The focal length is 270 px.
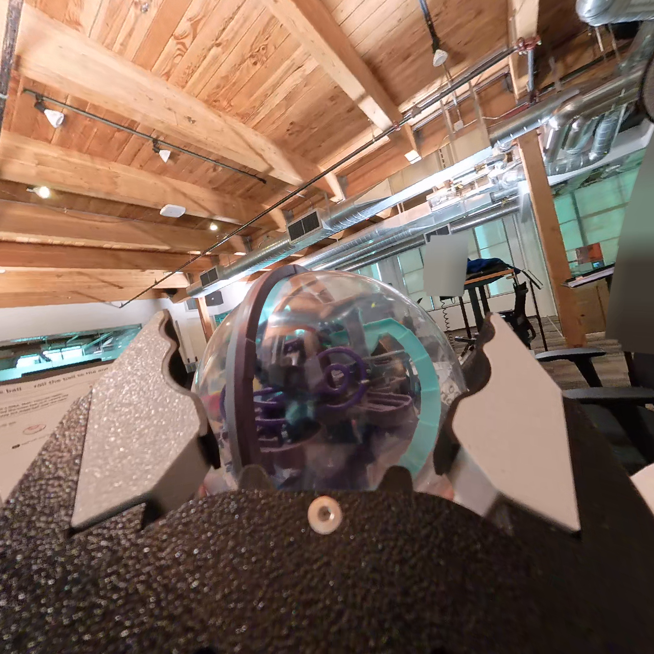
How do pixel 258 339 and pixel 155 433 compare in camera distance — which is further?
pixel 258 339

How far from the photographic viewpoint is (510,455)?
0.211 feet

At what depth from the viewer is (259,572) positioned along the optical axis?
0.043 meters

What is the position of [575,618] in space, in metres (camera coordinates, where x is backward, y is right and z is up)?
(-0.041, 0.037, -0.043)

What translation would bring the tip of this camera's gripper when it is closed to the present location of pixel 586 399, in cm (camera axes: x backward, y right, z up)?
(-64.5, 75.5, -22.5)

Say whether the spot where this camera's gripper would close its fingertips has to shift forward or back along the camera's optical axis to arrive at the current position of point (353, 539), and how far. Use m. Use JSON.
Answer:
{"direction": "back", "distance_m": 0.106}

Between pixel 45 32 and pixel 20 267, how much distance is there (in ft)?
12.281

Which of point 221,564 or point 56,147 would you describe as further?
point 56,147

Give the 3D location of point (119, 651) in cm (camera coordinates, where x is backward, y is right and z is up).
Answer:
(-3.6, -2.8, -4.3)

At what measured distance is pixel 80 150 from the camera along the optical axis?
273.4cm

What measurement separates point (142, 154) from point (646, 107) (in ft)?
12.678

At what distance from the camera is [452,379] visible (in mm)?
143

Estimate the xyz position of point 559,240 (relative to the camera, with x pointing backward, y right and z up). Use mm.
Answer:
(-3196, 2708, 1010)

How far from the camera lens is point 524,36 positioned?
2254mm

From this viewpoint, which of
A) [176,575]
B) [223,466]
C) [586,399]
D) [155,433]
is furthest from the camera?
[586,399]

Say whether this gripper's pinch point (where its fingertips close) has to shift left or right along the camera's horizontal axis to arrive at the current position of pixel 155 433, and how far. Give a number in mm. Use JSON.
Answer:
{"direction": "left", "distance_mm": 43}

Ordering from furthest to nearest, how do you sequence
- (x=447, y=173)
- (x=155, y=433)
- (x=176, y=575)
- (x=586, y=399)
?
(x=447, y=173)
(x=586, y=399)
(x=155, y=433)
(x=176, y=575)

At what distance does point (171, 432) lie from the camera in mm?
69

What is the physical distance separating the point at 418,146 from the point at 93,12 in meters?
3.507

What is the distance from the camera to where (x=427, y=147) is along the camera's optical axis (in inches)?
150.02

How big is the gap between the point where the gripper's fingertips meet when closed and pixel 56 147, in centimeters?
394.0

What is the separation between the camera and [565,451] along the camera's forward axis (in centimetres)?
6.5

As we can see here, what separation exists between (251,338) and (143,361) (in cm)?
4.0

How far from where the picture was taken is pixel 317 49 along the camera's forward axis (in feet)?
6.405

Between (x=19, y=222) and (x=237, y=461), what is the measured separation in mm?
4915

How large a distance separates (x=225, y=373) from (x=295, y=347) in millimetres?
32

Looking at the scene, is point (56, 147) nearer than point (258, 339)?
No
